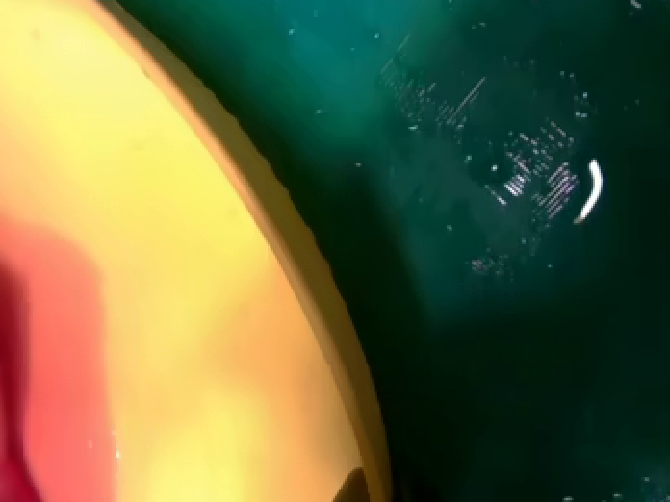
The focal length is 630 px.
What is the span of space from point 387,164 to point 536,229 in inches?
0.85

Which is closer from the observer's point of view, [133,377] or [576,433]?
[576,433]

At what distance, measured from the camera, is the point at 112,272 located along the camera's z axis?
0.11 meters

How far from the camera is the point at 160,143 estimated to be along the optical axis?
0.320 feet

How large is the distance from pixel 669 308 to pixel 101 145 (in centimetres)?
8.7

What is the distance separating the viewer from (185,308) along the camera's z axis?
0.342 ft

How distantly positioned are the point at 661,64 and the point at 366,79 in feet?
0.12

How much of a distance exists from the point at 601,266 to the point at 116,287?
0.08 m

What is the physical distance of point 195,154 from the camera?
95 mm

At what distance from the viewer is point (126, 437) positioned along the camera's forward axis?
11.9 cm

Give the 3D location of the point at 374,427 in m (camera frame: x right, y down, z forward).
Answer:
(0.006, 0.026, 0.090)

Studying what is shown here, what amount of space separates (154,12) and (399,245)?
49 millimetres

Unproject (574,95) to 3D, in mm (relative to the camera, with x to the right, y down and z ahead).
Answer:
(28, -18, 73)

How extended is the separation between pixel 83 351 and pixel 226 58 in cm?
6.1

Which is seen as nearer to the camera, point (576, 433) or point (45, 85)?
point (576, 433)

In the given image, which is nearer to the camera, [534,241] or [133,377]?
[534,241]

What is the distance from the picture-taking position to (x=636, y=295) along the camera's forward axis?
0.07 metres

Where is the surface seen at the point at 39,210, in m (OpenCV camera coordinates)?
(-0.051, -0.007, 0.113)

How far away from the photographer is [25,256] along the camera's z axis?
0.12 metres

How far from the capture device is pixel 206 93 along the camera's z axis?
9.3 cm

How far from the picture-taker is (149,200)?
0.10m
